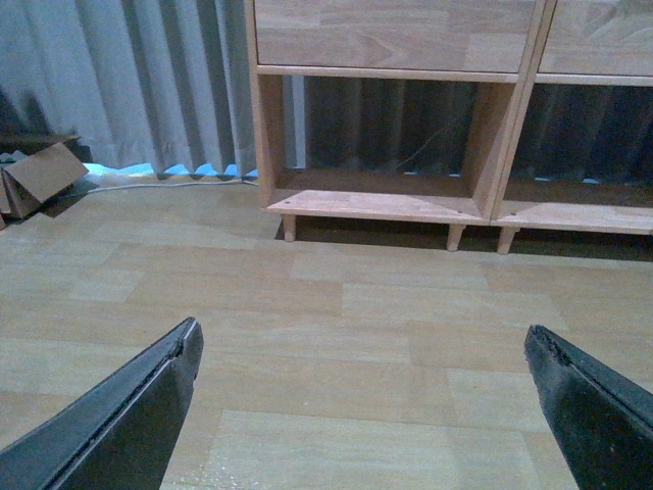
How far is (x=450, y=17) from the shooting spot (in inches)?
31.90

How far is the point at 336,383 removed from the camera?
0.738m

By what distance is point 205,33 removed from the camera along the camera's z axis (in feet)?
3.735

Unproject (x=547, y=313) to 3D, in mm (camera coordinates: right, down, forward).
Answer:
(491, 140, 897)

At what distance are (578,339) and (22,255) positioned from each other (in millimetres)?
1330

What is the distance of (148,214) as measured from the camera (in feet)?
4.005

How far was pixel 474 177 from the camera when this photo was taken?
112.4 centimetres

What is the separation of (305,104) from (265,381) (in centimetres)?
82.1

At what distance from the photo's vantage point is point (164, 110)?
1.264m

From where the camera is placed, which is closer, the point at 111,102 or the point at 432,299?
the point at 432,299

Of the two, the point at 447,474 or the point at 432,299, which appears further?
the point at 432,299

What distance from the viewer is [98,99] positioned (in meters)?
1.258

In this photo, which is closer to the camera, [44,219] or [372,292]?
[372,292]

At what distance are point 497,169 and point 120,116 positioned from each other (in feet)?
3.724

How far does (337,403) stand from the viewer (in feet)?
2.298

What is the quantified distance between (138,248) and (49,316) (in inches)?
10.76

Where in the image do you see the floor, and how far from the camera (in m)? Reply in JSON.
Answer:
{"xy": [337, 409], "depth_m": 0.691}

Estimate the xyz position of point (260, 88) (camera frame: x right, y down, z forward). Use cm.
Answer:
(-15.1, -37.6, 93.9)
